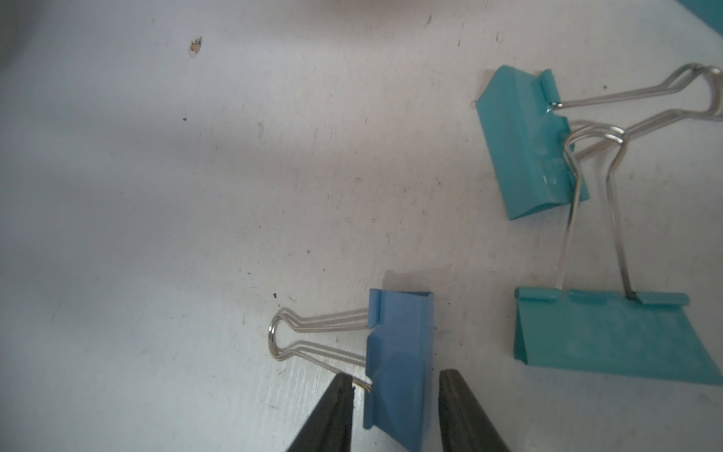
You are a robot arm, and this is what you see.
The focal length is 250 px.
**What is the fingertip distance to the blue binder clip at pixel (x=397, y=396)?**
0.3 inches.

